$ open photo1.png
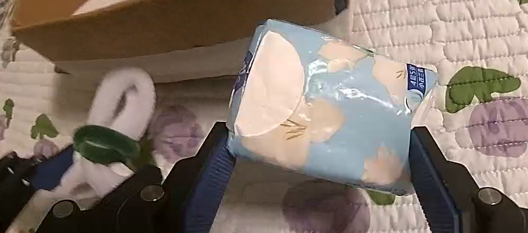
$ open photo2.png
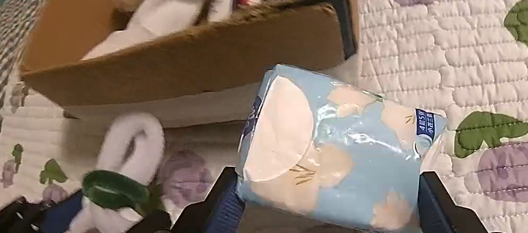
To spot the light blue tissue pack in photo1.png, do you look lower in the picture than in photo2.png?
no
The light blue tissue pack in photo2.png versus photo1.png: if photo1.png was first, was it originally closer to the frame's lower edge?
no
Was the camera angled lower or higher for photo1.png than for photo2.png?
lower
